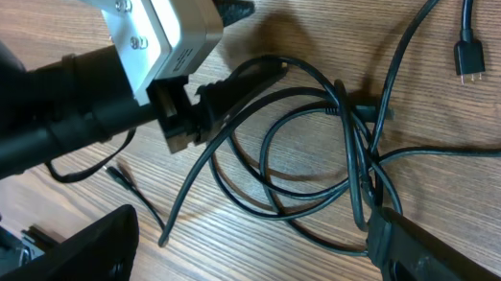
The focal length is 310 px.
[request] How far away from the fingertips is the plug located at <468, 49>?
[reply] 18.1 cm
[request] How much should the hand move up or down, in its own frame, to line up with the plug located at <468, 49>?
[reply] up by 2.4 cm
